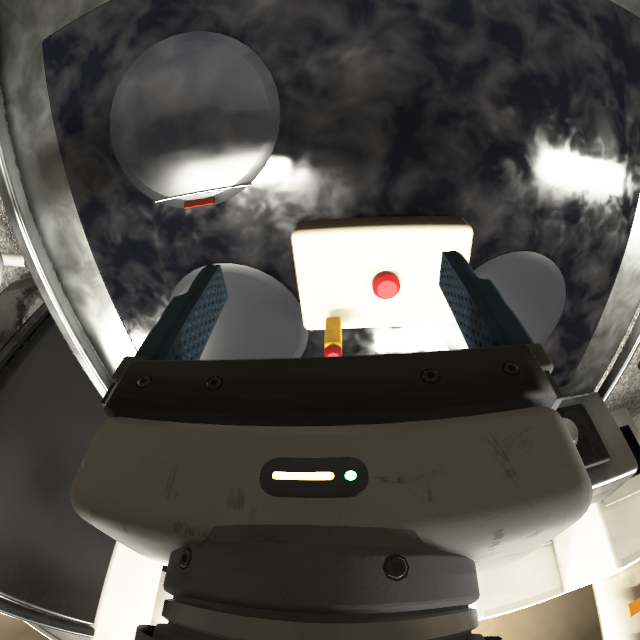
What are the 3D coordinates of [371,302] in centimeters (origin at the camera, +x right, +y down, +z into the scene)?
(5.4, -1.8, 34.0)

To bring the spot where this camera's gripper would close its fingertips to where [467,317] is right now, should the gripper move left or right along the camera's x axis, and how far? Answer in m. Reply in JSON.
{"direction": "right", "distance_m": 0.054}

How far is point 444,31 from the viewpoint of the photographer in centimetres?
19.7

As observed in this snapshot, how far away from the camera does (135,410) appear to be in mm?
68

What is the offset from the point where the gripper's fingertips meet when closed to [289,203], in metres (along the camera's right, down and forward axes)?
(-0.036, -0.092, 0.147)

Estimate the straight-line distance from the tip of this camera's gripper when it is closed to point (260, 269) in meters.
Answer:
0.208

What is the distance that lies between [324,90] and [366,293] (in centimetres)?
20.3

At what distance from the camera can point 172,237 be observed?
1.090 feet

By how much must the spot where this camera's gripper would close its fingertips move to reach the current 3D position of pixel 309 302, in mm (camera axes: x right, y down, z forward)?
(-16, 5, 180)

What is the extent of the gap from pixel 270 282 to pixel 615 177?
44.1 centimetres

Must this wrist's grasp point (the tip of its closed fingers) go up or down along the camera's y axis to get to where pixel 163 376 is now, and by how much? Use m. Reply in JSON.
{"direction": "down", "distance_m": 0.038}

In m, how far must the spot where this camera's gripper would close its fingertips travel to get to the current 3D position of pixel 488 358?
0.102

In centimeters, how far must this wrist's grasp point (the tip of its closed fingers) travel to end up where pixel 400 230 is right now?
15.9

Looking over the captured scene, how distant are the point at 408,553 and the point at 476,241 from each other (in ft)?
1.137

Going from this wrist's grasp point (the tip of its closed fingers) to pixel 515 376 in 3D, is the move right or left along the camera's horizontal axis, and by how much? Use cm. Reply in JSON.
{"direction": "right", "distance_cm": 4.0}

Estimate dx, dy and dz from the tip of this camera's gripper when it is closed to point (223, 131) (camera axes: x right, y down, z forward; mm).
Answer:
(-95, -152, 100)

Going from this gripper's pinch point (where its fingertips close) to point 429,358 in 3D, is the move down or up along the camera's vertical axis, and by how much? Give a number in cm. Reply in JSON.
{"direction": "down", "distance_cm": 3.3}

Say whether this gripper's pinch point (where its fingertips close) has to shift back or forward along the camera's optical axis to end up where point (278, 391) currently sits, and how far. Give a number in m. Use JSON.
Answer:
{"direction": "back", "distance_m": 0.091}

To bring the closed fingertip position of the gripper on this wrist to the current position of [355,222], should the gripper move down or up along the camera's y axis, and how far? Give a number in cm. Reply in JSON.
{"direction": "up", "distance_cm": 7.0}

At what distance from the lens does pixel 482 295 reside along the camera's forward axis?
0.116m
